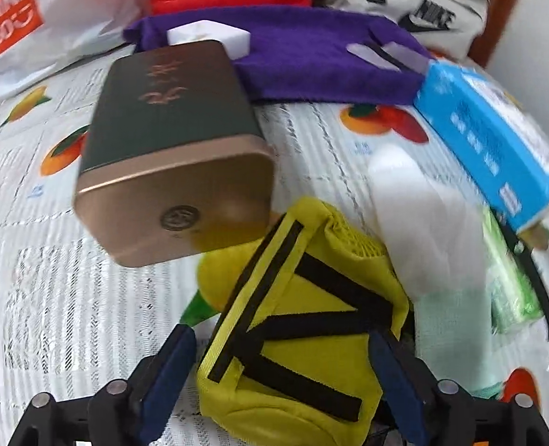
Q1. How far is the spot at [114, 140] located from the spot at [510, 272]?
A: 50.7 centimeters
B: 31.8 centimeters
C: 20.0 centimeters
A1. C

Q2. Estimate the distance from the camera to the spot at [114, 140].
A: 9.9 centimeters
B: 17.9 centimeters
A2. A

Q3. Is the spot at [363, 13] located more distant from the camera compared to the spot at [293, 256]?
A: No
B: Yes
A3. B

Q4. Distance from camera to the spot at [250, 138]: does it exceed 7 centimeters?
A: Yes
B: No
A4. A

